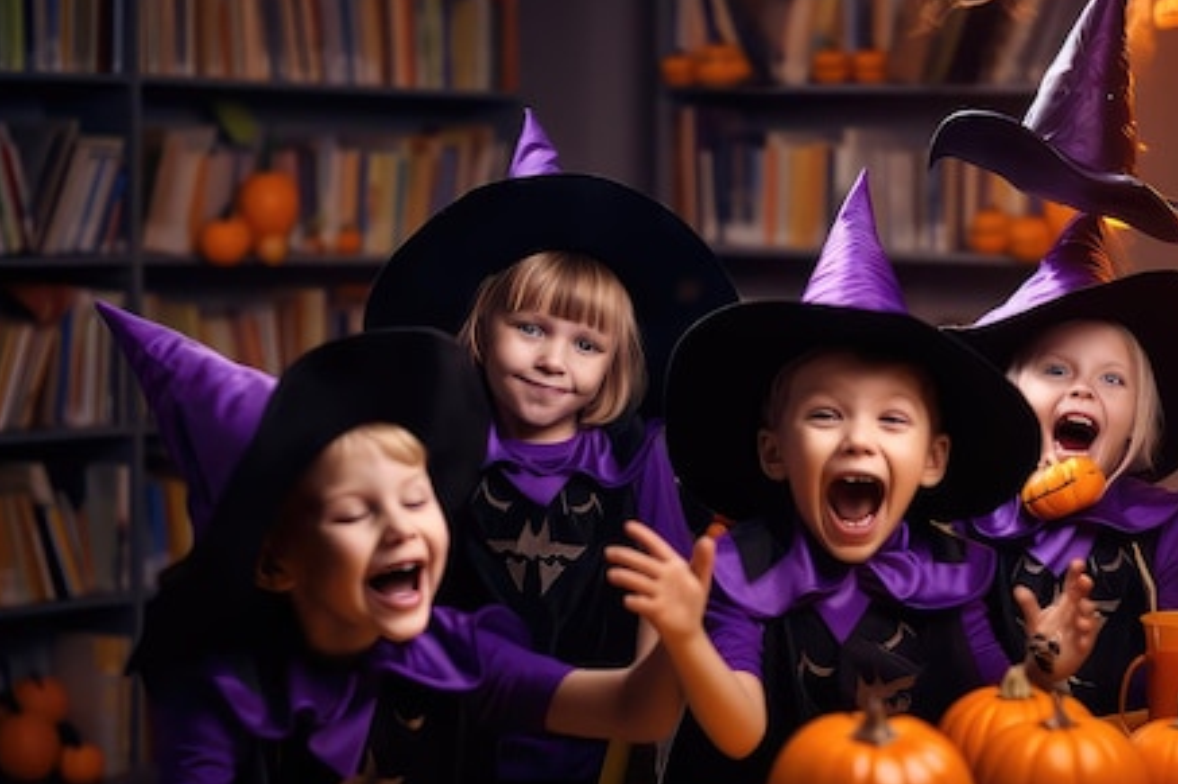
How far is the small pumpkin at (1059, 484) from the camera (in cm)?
350.2
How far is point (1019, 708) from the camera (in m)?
2.574
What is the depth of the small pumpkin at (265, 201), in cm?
703.9
